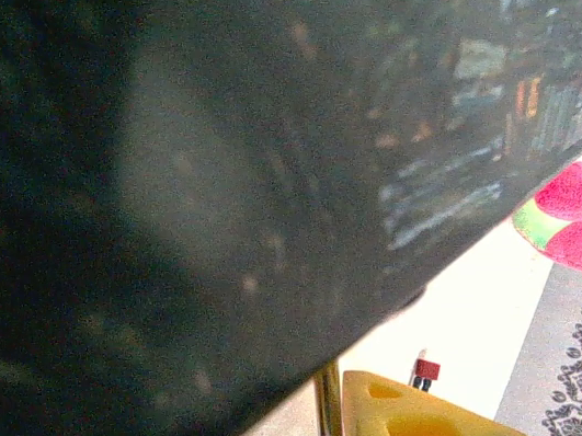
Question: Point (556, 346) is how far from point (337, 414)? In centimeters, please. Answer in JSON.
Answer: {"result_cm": 60.9}

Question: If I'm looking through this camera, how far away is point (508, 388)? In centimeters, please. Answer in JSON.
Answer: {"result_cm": 55.9}

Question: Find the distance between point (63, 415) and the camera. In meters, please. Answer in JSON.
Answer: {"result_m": 0.032}

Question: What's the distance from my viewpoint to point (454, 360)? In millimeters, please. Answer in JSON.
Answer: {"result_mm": 332}

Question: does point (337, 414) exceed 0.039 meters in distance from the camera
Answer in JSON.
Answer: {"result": true}

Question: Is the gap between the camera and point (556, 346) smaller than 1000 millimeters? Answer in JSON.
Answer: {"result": true}

